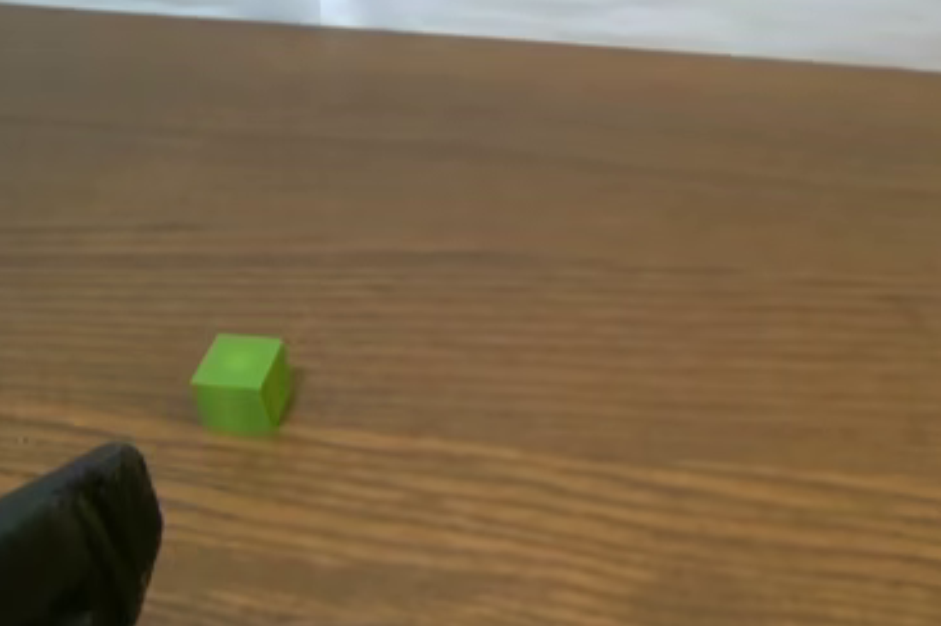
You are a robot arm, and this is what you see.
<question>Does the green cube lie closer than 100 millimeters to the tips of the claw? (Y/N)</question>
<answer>N</answer>
